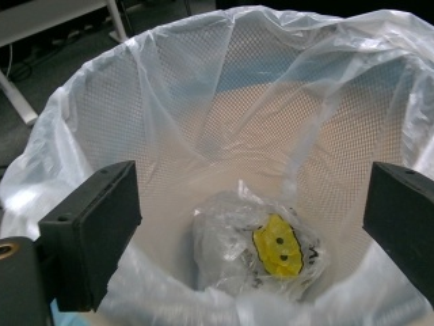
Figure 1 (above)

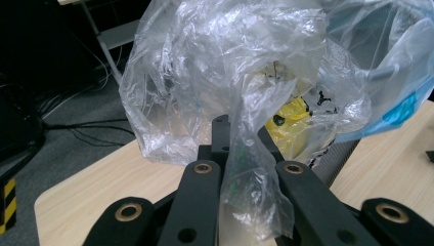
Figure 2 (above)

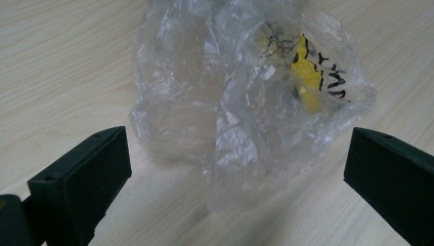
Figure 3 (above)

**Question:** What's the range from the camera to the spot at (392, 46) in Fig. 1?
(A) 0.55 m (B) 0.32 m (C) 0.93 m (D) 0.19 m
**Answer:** (D) 0.19 m

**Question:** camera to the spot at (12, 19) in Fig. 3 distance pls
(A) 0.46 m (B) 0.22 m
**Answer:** (B) 0.22 m

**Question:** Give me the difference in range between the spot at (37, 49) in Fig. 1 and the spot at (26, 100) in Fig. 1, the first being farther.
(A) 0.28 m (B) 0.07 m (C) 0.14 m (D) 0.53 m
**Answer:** (A) 0.28 m

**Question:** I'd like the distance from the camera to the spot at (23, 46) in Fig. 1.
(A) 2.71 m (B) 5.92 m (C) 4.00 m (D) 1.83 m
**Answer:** (D) 1.83 m

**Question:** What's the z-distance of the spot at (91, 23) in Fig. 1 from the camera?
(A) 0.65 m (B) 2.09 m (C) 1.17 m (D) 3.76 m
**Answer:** (B) 2.09 m

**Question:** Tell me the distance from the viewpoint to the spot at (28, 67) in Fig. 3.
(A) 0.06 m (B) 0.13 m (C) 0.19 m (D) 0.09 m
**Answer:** (C) 0.19 m

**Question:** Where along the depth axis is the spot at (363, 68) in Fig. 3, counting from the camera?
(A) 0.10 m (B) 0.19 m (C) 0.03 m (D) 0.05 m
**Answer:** (B) 0.19 m

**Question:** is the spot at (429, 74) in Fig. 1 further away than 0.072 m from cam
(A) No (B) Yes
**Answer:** (B) Yes

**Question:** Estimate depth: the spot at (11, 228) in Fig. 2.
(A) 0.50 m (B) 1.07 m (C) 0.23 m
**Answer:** (B) 1.07 m

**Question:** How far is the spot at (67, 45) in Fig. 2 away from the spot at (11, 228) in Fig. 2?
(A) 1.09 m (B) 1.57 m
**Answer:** (A) 1.09 m

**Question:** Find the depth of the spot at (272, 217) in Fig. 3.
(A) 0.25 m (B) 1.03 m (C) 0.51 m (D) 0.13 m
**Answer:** (D) 0.13 m

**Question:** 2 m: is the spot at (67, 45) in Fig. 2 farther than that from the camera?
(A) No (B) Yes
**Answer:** (A) No

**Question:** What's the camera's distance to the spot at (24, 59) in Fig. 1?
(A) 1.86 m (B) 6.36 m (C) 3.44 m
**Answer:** (A) 1.86 m

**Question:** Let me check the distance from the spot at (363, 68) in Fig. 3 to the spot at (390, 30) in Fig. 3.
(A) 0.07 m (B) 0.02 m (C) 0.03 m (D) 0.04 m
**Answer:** (A) 0.07 m

